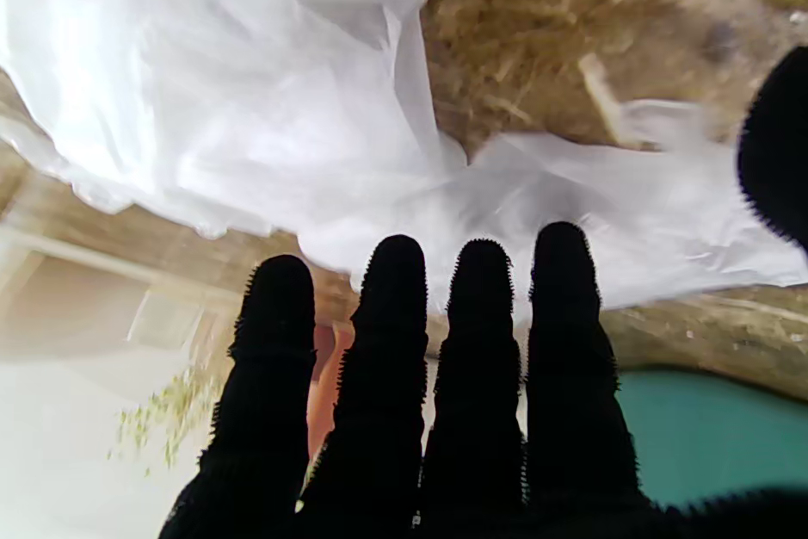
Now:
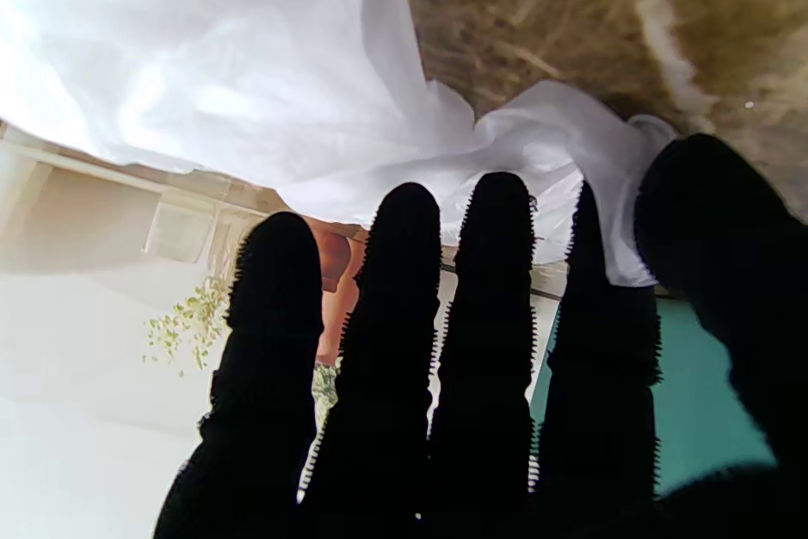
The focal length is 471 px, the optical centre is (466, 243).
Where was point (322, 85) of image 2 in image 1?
[355, 133]
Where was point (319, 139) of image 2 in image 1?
[345, 182]
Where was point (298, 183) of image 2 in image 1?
[320, 225]
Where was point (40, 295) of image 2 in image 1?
[10, 385]
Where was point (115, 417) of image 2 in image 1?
[68, 522]
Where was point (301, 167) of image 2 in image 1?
[323, 213]
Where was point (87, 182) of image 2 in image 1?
[78, 271]
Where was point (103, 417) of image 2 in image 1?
[55, 522]
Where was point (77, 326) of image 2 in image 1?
[43, 419]
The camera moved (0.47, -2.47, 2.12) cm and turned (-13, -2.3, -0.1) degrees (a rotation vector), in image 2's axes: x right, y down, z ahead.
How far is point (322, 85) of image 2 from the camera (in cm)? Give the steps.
In image 1: (355, 133)
Lens distortion: small
Without the rotation = (355, 133) rotated by (13, 2.3, 0.1) degrees = (367, 13)
Parallax in y = 13 - 85 = -72 px
Pixels from centre = 13 - 243 = -230 px
Depth = (focal length * move down - pixels from centre * move ahead) / parallax = (471 * (-2.47) - (-230) * 2.12) / (-72) = (-1163.37 - (-487.6)) / (-72) = -675.77 / (-72) = 9.4 cm
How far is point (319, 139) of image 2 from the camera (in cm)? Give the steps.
In image 1: (345, 182)
Lens distortion: small
Without the rotation = (345, 182) rotated by (13, 2.3, 0.1) degrees = (359, 69)
Parallax in y = 69 - 139 = -70 px
Pixels from centre = 69 - 243 = -174 px
Depth = (focal length * move down - pixels from centre * move ahead) / parallax = (471 * (-2.47) - (-174) * 2.12) / (-70) = (-1163.37 - (-368.88)) / (-70) = -794.49 / (-70) = 11.3 cm
